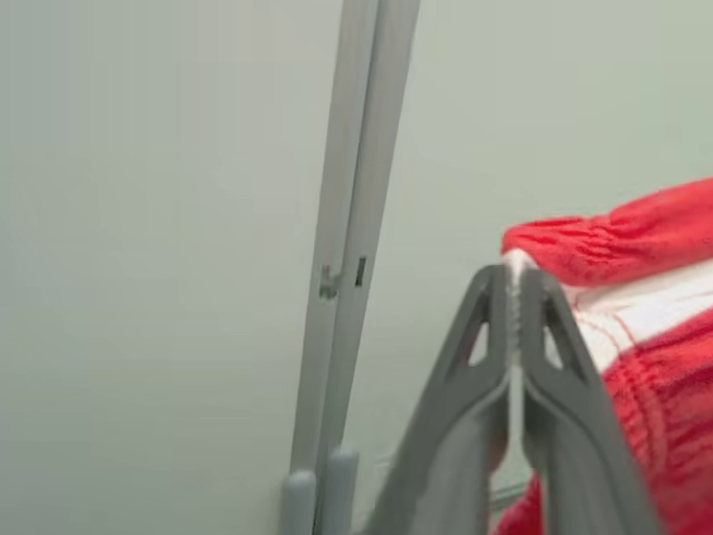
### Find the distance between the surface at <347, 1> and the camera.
around 506 mm

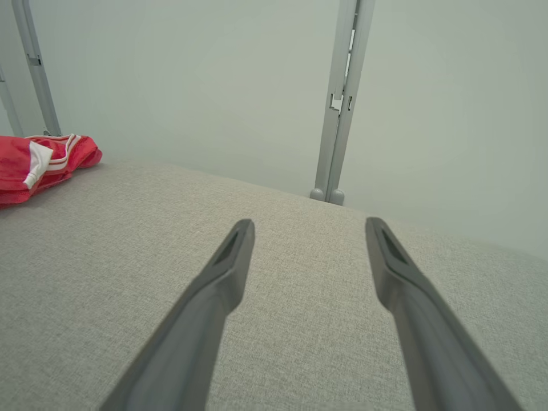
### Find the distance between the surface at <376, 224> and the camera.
around 96 mm

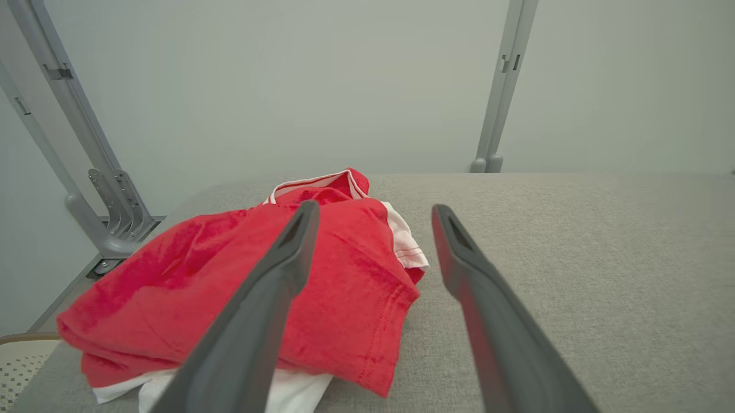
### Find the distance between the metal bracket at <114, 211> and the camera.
around 735 mm

